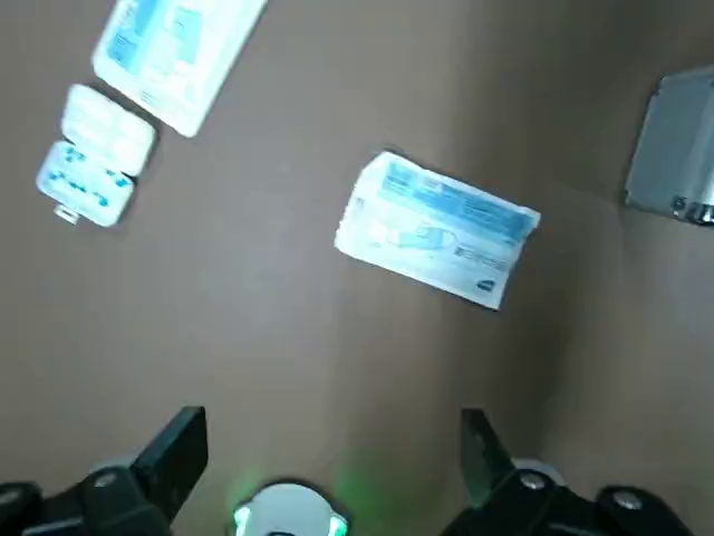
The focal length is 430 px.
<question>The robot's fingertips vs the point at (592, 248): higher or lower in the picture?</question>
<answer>Lower.</answer>
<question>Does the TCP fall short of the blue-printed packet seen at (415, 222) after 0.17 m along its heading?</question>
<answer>Yes.</answer>
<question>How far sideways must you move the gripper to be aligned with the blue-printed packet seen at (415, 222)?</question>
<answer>7.5 cm to the right.</answer>
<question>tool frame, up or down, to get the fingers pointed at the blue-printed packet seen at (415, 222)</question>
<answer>Up.</answer>
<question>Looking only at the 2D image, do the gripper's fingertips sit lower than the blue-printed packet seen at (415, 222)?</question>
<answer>Yes.</answer>
